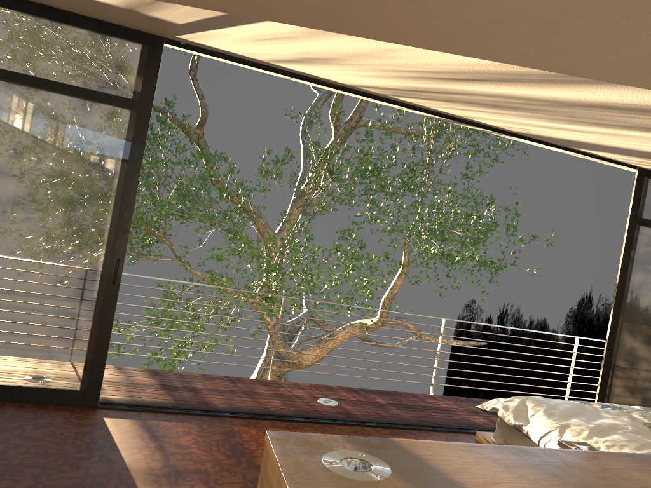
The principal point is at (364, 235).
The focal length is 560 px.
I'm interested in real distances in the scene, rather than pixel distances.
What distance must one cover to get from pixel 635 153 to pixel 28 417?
432 centimetres

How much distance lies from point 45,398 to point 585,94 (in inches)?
142

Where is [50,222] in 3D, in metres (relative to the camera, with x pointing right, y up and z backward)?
(-2.00, 0.08, -3.57)

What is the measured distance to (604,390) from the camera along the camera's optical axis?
16.4 ft

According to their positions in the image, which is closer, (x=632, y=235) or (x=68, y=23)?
(x=68, y=23)

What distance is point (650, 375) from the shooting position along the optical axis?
5171 mm

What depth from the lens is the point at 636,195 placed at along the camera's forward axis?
5007 millimetres

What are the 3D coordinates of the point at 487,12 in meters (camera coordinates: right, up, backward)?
(0.38, 0.68, -1.72)

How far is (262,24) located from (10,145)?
6.81 feet

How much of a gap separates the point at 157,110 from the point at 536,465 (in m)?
11.4

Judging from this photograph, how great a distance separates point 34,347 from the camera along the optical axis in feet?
11.7

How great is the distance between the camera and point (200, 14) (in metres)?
2.53

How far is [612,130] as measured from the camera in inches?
123

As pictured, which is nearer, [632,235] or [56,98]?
[56,98]

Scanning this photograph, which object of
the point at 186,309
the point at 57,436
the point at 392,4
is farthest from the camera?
the point at 186,309

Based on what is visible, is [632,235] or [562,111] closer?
[562,111]

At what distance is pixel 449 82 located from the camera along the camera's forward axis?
110 inches

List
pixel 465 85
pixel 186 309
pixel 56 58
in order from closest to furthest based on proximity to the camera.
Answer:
pixel 465 85, pixel 56 58, pixel 186 309

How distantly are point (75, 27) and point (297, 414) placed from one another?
3.07 m

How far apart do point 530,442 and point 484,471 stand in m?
2.43

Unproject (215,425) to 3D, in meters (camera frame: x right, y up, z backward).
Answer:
(-1.01, -1.28, -3.79)

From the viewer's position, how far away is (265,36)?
8.93ft

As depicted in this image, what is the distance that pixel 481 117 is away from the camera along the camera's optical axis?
159 inches
